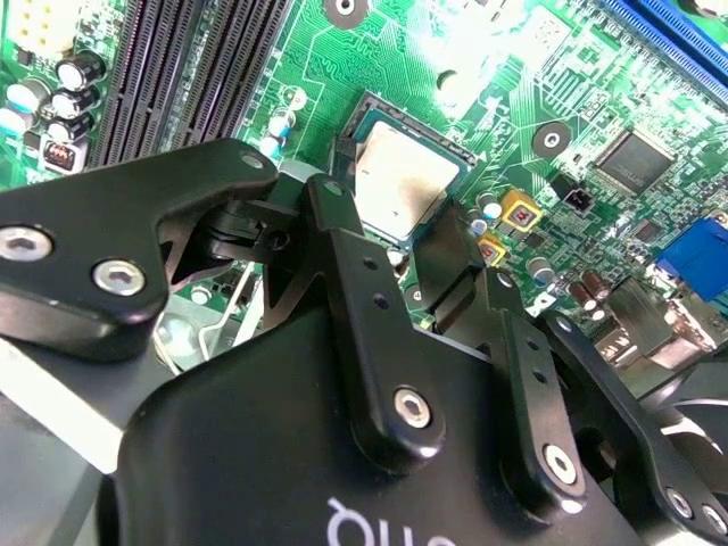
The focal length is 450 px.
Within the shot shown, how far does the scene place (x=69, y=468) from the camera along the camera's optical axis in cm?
21.6

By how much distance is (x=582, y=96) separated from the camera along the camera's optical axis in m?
0.136

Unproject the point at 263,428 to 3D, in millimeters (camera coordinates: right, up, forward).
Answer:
(-13, -21, 61)

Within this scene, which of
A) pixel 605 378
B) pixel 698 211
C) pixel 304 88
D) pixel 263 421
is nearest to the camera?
pixel 263 421

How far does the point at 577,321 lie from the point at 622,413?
97 mm

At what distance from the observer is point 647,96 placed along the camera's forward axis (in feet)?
0.446

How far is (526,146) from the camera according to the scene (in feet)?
0.479

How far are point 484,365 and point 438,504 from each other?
38mm

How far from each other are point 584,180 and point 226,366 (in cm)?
13.7

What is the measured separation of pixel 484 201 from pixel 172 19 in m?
0.108

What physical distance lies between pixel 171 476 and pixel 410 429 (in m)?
0.032

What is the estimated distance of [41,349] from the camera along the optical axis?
0.062 meters

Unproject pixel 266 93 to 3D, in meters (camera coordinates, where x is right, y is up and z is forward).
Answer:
(-0.029, 0.054, 0.136)

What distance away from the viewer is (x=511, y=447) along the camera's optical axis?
0.076 meters

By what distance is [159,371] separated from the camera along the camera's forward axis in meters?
0.069

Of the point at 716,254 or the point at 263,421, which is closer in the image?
the point at 263,421

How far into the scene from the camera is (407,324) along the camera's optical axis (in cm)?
8.3

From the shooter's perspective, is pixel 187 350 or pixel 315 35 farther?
pixel 187 350

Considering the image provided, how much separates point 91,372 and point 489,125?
126 mm

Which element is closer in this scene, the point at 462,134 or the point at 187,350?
the point at 462,134

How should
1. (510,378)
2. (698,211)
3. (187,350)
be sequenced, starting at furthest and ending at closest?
(187,350)
(698,211)
(510,378)

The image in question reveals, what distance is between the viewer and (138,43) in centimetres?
12.2

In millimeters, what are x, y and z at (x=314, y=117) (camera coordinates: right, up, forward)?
(-15, 48, 140)
